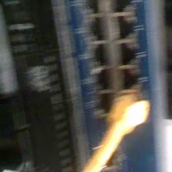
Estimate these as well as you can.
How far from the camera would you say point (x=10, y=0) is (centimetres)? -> around 18.6cm
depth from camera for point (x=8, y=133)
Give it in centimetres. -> around 21.1cm
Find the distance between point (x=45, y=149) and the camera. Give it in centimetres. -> around 21.1cm
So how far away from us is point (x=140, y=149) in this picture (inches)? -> around 8.2in
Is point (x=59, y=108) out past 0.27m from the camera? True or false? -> false
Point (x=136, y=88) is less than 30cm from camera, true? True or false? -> true
